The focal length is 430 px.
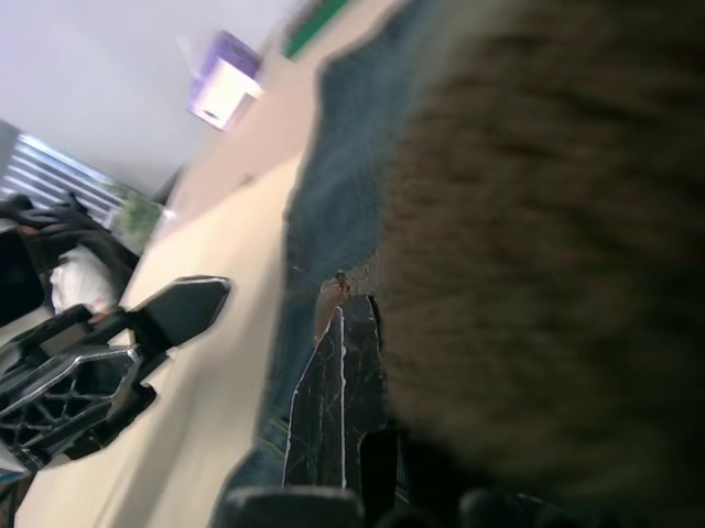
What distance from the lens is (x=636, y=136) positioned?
0.246 feet

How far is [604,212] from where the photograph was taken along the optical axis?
7.0 cm

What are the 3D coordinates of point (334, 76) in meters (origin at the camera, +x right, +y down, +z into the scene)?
(-0.016, -0.149, 0.341)

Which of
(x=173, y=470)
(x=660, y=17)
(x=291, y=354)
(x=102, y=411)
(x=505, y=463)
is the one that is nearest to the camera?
(x=505, y=463)

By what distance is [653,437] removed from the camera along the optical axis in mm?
57

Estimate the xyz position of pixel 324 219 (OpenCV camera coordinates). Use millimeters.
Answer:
(-18, -26, 255)

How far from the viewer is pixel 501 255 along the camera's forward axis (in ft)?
0.243

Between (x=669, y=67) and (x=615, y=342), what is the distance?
0.176ft

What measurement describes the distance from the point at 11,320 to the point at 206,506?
0.133 m

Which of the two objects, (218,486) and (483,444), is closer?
(483,444)

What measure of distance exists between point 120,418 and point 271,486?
7.1cm

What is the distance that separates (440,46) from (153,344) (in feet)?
0.699

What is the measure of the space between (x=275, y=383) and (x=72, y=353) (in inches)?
3.67

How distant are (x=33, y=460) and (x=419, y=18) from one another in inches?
12.17

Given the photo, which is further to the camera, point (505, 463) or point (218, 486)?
point (218, 486)

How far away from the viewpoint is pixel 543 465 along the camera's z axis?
0.197 feet

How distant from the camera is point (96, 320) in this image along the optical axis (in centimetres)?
20.3

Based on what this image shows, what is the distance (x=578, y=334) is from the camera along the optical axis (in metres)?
0.063

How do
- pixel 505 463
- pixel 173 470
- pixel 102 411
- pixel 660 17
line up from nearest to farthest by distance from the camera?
pixel 505 463 → pixel 660 17 → pixel 102 411 → pixel 173 470

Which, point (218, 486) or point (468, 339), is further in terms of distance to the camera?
point (218, 486)

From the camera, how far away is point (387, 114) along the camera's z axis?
24.6 centimetres

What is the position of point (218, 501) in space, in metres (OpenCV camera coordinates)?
(-0.070, 0.123, 0.221)

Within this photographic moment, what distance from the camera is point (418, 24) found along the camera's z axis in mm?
274
